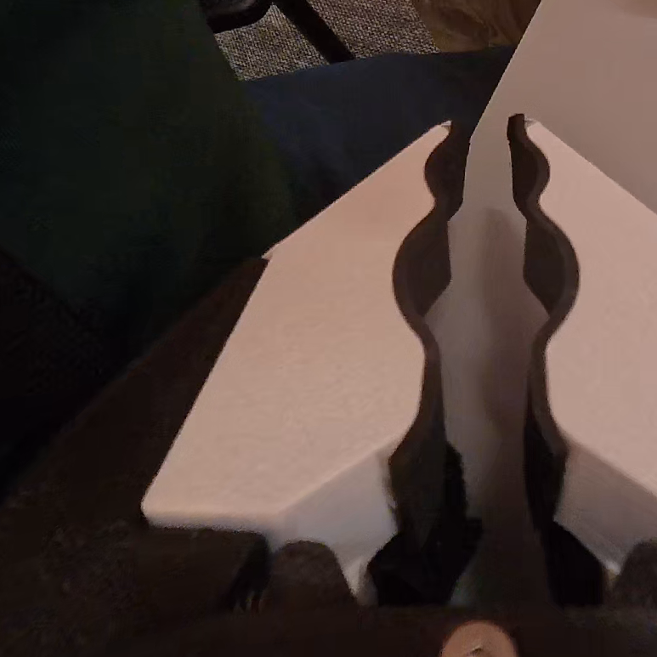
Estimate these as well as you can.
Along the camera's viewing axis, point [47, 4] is 0.199 meters out.
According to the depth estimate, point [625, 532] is 0.069 meters from the camera.
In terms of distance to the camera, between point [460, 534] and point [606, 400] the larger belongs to point [460, 534].
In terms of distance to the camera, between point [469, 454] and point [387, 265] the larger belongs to point [469, 454].
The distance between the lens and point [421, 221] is 0.099 meters.
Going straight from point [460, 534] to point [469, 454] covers 0.017 meters.
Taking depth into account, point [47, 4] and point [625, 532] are 0.202 meters apart.
